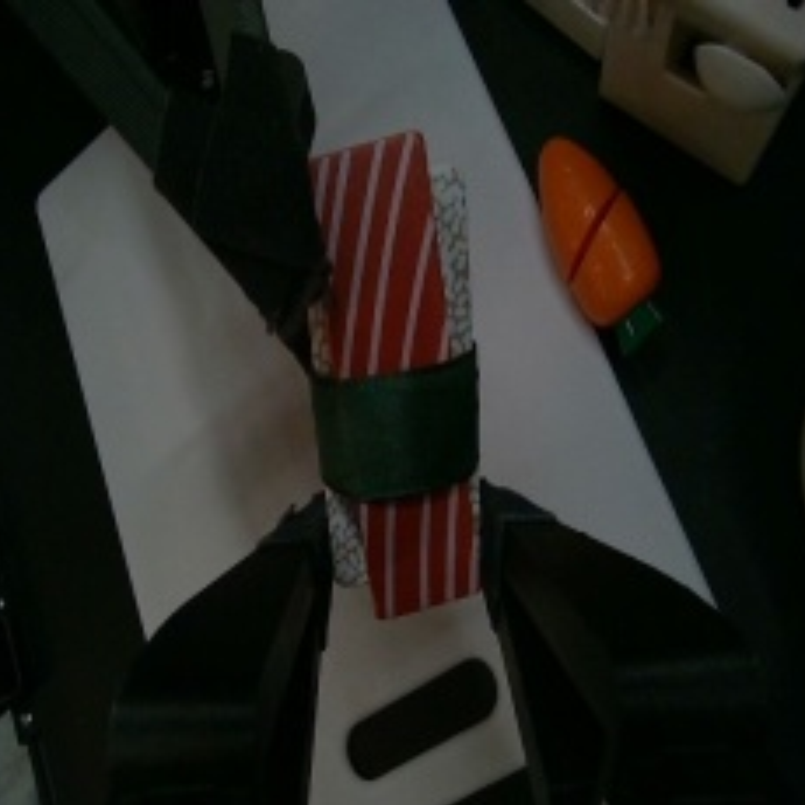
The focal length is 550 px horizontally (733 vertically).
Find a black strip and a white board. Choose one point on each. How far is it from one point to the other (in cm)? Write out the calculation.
Black strip: pixel (414, 729), depth ≈ 28.8 cm
White board: pixel (187, 421), depth ≈ 34.4 cm
Difference in the image plane ≈ 18.5 cm
Depth difference = 34.4 - 28.8 = 5.6 cm
Total distance = √(difference in the image plane² + depth difference²) = √(18.5² + 5.6²) = 19.3 cm
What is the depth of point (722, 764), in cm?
7.1
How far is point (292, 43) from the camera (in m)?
0.34
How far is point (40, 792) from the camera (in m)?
0.35
